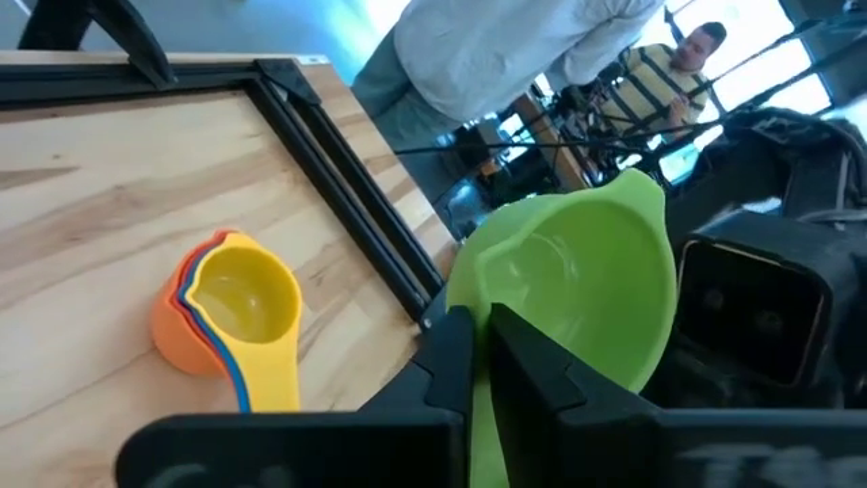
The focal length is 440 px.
Q1. If x-coordinates increased from the right edge toward the left edge, would the yellow cup at (x=244, y=298) have a lower x-coordinate than the green cup at (x=583, y=293)?
A1. No.

Q2. If the green cup at (x=583, y=293) and the orange cup at (x=178, y=326) were lined up directly in front of the lens without changing how far each is from it, which would stay fully visible, the orange cup at (x=178, y=326) or the green cup at (x=583, y=293)?
A2. The green cup.

Q3. Suppose the lens is sharp at the distance of the yellow cup at (x=244, y=298). Is the green cup at (x=583, y=293) blurry from being in front of the focus or behind the focus?
A3. In front of the focus.

Q4. If you reflected this image in a mirror held along its side edge, would the reflection show the green cup at (x=583, y=293) to the right or left of the orange cup at (x=178, y=326)?
A4. Left.

